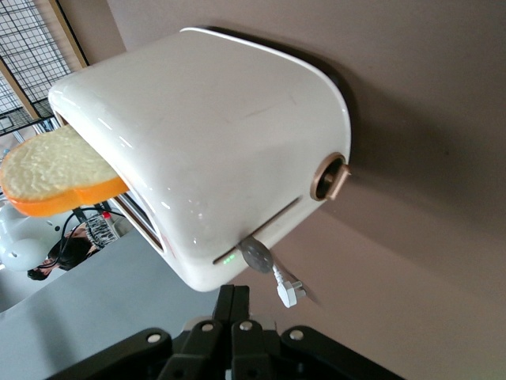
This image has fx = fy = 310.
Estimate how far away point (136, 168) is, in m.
0.167
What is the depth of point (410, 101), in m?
0.196
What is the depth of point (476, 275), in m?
0.229
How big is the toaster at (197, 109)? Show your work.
Actual size ≈ 20.1 cm
Endpoints: (146, 46), (293, 227)
Size in pixels = √((293 − 146)² + (227 − 46)²) = 233 px
